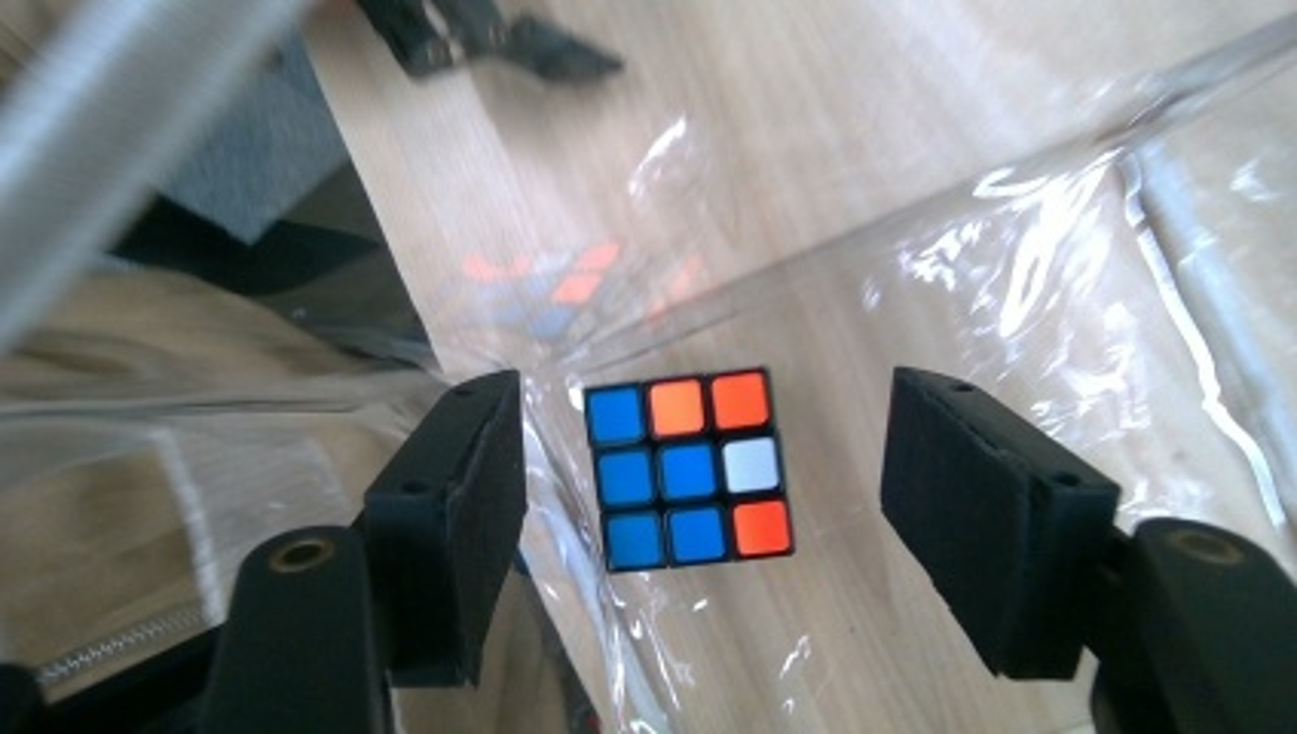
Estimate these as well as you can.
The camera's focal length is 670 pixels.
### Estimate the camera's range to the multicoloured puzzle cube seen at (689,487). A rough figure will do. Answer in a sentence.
From where the picture was taken, the multicoloured puzzle cube seen at (689,487) is about 8 inches away.

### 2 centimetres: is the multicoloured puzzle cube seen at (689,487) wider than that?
yes

